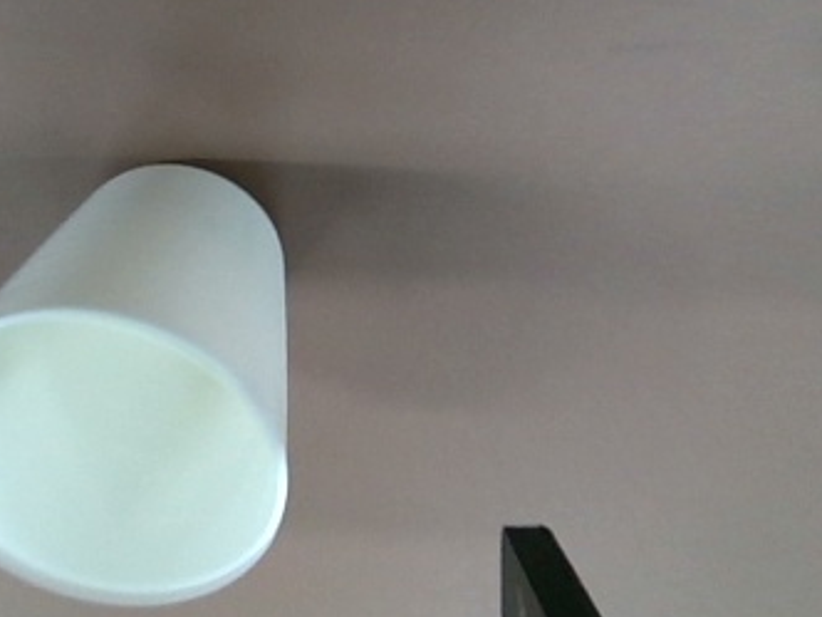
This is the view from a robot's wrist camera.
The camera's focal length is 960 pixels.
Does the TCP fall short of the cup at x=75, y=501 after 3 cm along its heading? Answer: Yep
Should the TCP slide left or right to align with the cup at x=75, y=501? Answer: Left
